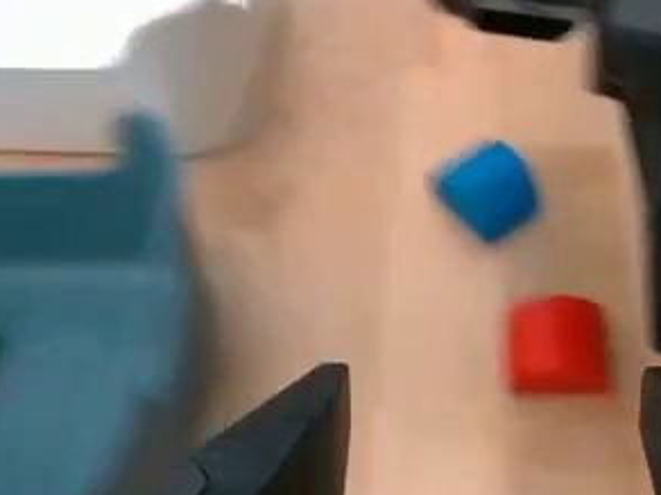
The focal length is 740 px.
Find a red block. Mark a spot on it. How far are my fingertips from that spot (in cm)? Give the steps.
Where the fingertips would meet: at (497, 411), depth ≈ 11.0 cm
Red block: at (555, 324), depth ≈ 25.5 cm
Forward = object depth − fingertip depth = 25.5 − 11.0 = 14.5 cm
Right of the fingertips ≈ 3.4 cm
Down from the fingertips ≈ -0.5 cm
Straight-line distance = √(forward² + right² + down²) = √(14.5² + 3.4² + (-0.5)²) = 14.9 cm
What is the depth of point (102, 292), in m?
0.290
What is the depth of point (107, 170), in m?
0.252
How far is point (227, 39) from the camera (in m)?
0.297
